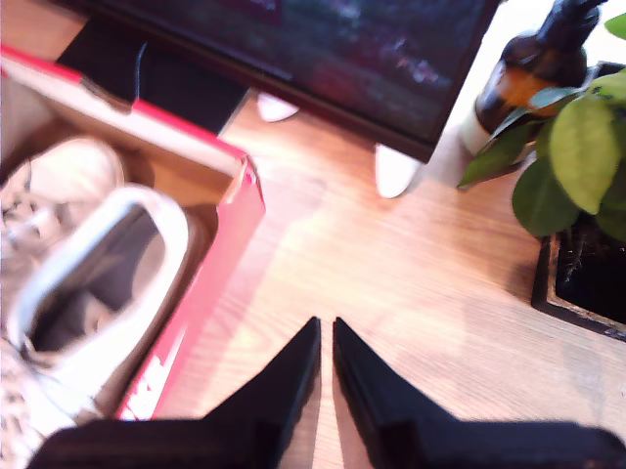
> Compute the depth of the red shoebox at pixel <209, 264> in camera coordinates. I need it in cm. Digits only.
30.2
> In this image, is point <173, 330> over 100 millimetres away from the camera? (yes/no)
yes
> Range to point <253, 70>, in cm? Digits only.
28.3
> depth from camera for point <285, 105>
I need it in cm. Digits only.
39.1
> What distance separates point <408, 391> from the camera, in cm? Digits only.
8.8
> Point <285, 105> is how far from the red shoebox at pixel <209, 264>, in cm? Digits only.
16.7
